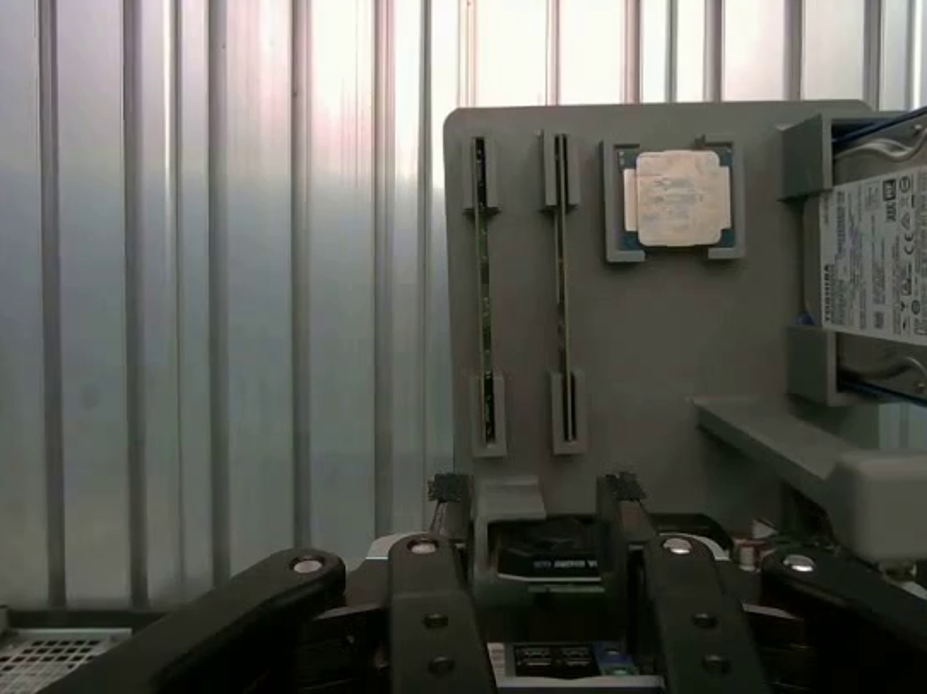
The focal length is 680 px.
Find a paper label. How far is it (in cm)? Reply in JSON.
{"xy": [876, 248], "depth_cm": 25.6}
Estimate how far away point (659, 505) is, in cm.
32.1
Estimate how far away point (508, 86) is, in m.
0.325
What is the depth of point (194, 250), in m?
0.323
